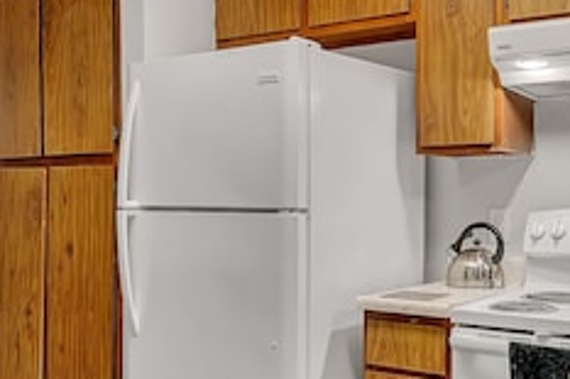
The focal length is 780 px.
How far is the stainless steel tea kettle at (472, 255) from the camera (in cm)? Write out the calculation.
Opposite edges: (477, 221), (477, 288)
Physical size ≈ 22.5 cm
Apparent size = 288 - 221 = 67 px
Depth = focal length × physical size / apparent size = 780 × 22.5 / 67 = 261.9 cm
